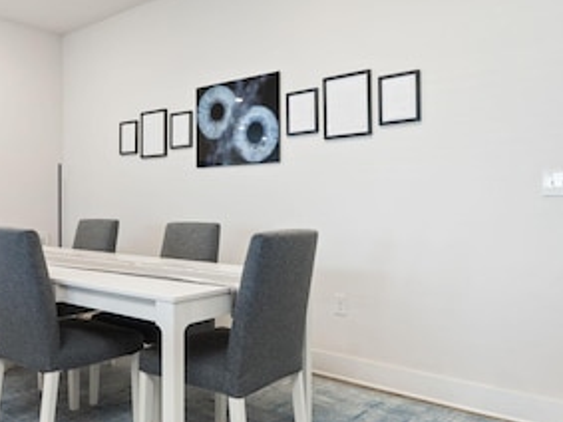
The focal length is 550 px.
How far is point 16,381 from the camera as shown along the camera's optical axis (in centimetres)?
289

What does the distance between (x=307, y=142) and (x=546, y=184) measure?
4.24 feet

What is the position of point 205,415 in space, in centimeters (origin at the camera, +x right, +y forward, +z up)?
(-37, 261, -97)

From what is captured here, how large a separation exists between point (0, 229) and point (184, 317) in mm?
789

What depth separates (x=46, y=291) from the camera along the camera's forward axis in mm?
1924

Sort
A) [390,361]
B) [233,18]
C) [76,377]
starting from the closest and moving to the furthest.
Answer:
[76,377], [390,361], [233,18]

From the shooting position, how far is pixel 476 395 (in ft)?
9.42

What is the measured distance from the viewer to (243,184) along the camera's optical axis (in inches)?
146

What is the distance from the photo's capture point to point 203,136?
12.9 feet

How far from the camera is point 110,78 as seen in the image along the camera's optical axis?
457cm

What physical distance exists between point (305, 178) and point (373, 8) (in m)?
1.02

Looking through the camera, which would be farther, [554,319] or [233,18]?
[233,18]

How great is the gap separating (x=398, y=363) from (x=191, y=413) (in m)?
1.16

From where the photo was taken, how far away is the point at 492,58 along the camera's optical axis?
9.30 ft

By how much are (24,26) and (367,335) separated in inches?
153

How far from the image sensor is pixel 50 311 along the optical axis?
6.33 feet

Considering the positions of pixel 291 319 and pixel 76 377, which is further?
pixel 76 377

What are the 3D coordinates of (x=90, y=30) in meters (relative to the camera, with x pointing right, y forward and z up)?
(-1.73, 4.74, 1.61)

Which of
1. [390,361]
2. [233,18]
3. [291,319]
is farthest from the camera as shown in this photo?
[233,18]

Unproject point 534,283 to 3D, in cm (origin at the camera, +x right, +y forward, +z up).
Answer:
(113, 275, -33)

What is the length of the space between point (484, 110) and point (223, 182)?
171cm

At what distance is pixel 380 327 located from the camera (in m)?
3.16

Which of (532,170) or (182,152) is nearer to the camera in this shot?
(532,170)
